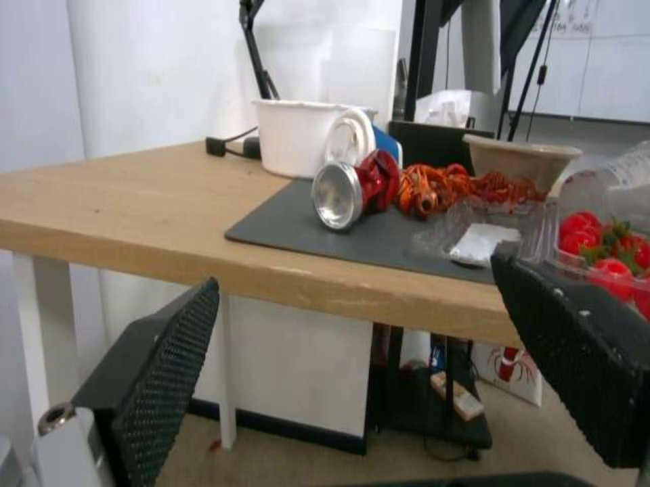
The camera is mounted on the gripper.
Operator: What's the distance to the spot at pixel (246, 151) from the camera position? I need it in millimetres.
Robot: about 654mm
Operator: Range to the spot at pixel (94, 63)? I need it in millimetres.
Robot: about 888mm
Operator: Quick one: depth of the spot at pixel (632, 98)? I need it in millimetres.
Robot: about 2189mm
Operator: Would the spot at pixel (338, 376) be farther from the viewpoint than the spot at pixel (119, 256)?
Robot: yes
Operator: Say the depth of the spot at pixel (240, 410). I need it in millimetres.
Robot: about 1088mm
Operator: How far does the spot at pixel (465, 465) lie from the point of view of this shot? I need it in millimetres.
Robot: about 1062mm
